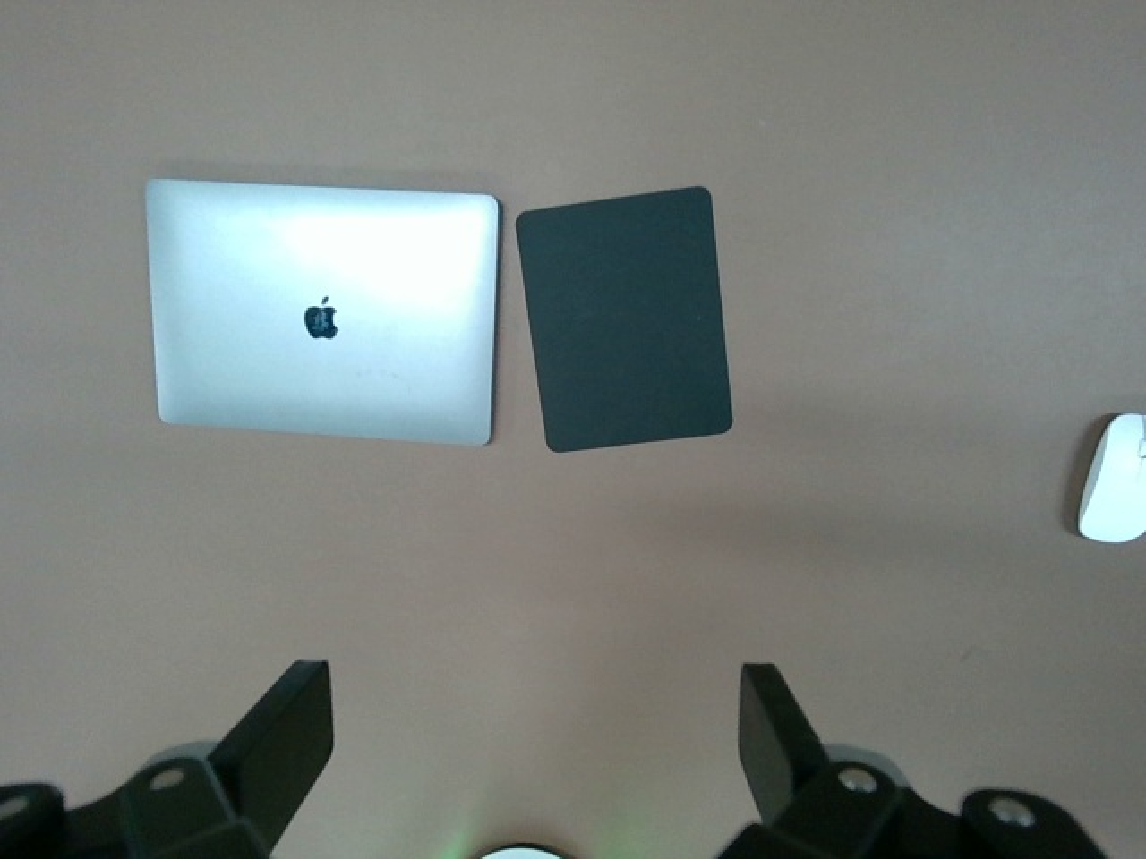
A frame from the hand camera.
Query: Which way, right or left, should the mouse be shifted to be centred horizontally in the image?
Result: Left
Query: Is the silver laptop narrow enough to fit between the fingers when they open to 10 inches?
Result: Yes
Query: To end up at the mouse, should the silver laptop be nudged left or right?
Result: Right
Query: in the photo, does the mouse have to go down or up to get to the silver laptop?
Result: Up
